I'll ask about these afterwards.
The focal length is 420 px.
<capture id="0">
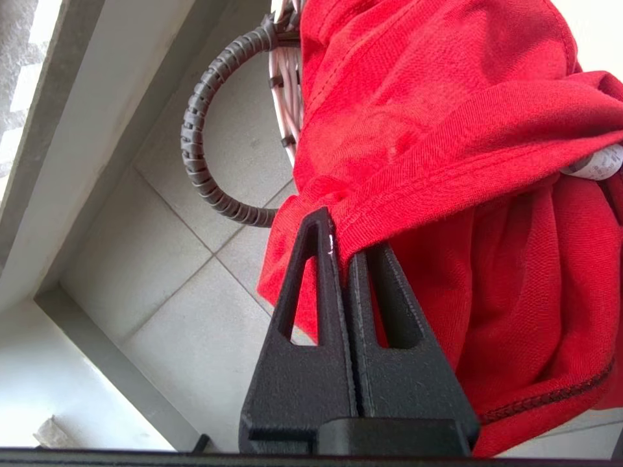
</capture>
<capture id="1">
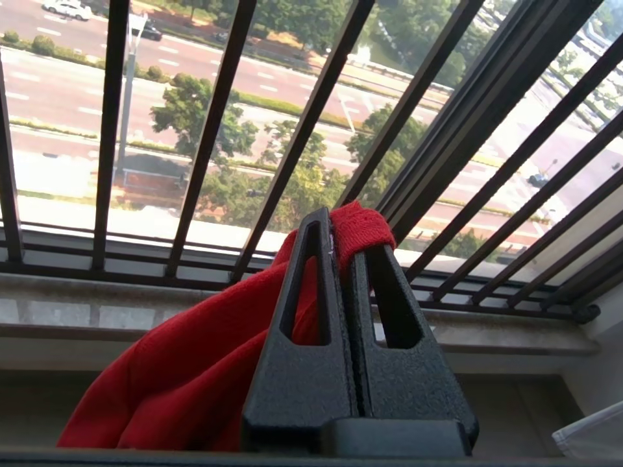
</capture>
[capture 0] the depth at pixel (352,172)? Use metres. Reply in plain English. Estimated at 0.143 m.
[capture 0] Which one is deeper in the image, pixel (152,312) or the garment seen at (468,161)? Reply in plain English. Pixel (152,312).
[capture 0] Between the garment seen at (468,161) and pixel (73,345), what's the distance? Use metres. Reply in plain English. I'd say 1.345 m.
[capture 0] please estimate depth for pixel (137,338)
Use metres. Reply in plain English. Close to 1.170 m.
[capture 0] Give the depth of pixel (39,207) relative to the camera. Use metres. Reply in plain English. Estimated at 0.687 m.
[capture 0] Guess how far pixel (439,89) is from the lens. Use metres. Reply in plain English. 0.148 m or so.
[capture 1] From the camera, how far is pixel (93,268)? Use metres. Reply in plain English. 0.749 m from the camera.
